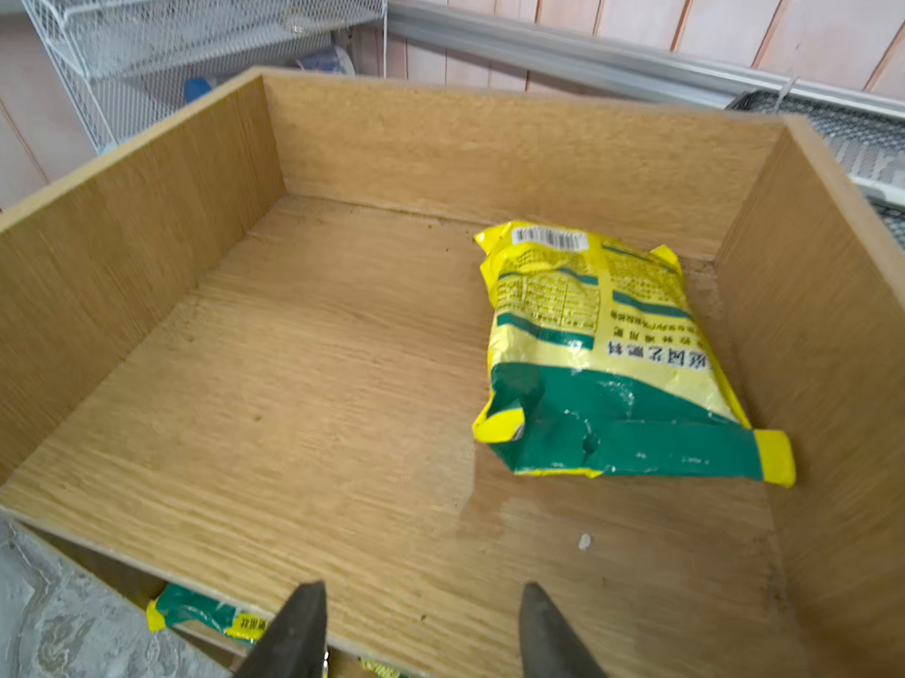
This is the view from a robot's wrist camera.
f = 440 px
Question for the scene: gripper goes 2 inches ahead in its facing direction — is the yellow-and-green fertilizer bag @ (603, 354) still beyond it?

yes

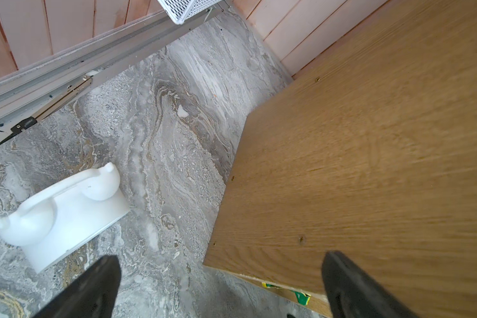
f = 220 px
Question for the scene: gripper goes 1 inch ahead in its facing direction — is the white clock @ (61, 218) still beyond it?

yes

